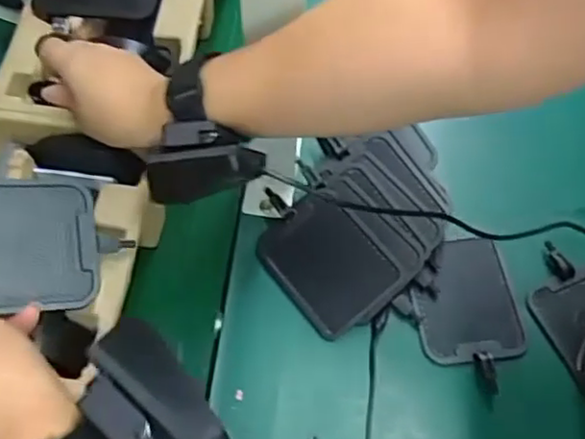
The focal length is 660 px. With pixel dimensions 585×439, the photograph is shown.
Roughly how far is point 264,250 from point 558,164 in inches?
9.87

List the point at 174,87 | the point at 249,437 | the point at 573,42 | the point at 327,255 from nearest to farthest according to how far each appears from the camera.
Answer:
1. the point at 573,42
2. the point at 174,87
3. the point at 249,437
4. the point at 327,255

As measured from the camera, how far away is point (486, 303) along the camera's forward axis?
51.9 centimetres

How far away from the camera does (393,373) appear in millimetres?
495

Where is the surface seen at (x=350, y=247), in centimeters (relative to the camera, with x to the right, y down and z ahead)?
(4.5, 2.1, 52.3)

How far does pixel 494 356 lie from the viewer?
1.649ft

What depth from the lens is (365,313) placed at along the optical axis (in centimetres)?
50.6

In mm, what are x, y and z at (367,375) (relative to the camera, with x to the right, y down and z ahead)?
(54, 112, 493)

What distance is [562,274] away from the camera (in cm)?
52.7

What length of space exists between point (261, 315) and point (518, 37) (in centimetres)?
29.9

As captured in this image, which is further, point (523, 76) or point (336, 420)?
point (336, 420)

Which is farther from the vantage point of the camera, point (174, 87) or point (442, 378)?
point (442, 378)

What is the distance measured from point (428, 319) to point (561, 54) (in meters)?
0.275

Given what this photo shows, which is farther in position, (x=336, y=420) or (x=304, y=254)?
(x=304, y=254)

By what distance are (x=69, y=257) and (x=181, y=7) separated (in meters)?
0.242

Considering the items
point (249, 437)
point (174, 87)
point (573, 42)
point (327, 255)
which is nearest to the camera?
point (573, 42)

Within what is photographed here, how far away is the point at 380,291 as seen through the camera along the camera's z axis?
0.507 metres

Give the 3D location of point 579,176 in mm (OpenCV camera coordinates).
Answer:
(234, -36, 549)

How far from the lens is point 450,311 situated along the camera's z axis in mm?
515

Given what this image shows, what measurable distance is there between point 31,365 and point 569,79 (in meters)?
0.261

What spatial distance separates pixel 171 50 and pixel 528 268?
0.329 meters

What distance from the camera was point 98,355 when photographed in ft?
0.889

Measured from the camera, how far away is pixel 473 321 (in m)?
0.512
